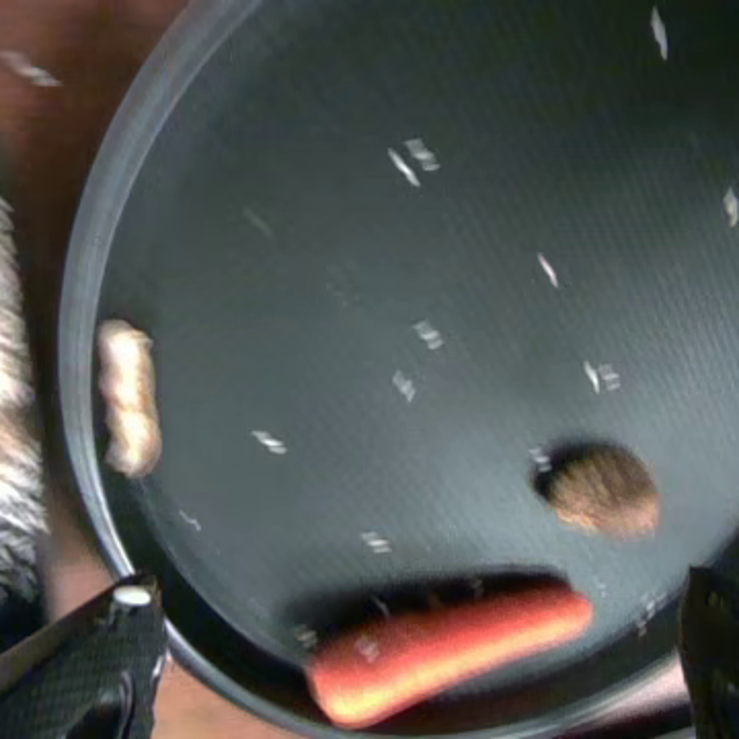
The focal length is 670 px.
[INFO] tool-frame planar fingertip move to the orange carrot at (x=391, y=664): Left: 0.5 inches; down: 5.7 inches
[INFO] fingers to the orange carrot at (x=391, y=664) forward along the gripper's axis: 4.4 inches
